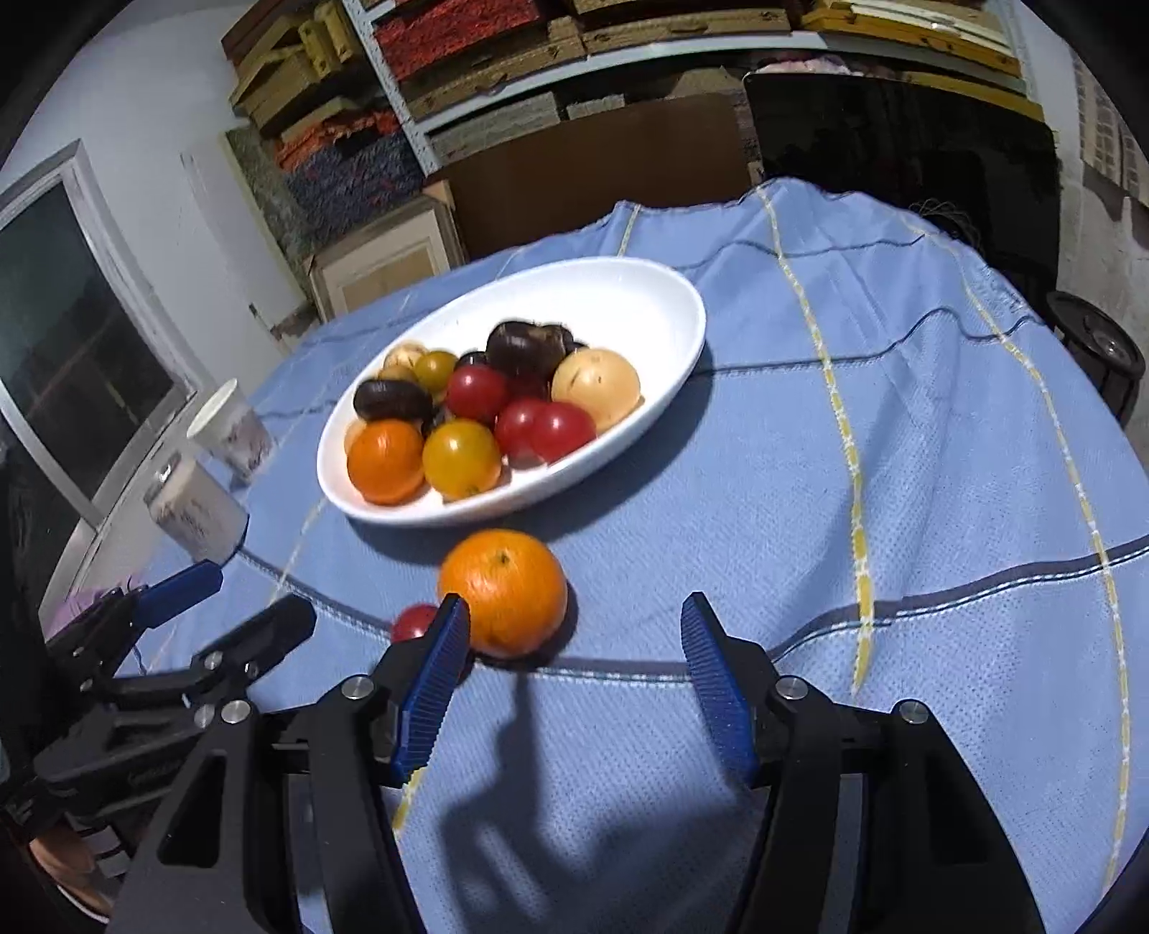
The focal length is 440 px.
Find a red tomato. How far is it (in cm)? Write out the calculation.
Location: (560, 429)
Edge pixels: (531, 445), (585, 412)
Size in the image = √((585 - 531)² + (445 - 412)²) = 63 px
Physical size ≈ 2.7 cm
Depth = focal length · physical size / size in the image = 440 · 2.7 / 63 = 18.9 cm
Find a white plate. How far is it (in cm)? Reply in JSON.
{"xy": [636, 310], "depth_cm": 27.8}
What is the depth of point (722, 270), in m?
0.30
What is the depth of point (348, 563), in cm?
22.5
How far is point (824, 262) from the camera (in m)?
0.28
